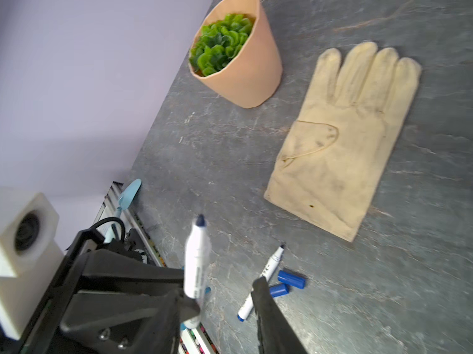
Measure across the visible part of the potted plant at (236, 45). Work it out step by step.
Physical size ≈ 15.3 cm
Opposite edges: (202, 25), (281, 72)
Size in pixels = √((281 - 202)² + (72 - 25)²) = 92 px
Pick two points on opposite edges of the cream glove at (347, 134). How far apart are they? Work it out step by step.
Physical size ≈ 12.9 cm
Opposite edges: (299, 114), (390, 152)
Size in pixels = √((390 - 299)² + (152 - 114)²) = 99 px
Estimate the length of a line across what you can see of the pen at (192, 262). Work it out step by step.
Physical size ≈ 1.3 cm
Opposite edges: (185, 261), (207, 264)
Size in pixels = √((207 - 185)² + (264 - 261)²) = 22 px
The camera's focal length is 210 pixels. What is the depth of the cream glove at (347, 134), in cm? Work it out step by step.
Distance from the camera = focal length · physical size / size in pixels = 210 · 12.9 / 99 = 27.4 cm
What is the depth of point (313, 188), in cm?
30.0
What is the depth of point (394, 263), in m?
0.23
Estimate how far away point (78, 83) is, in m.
0.53
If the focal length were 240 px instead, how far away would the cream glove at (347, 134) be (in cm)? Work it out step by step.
Distance from the camera = focal length · physical size / size in pixels = 240 · 12.9 / 99 = 31.3 cm
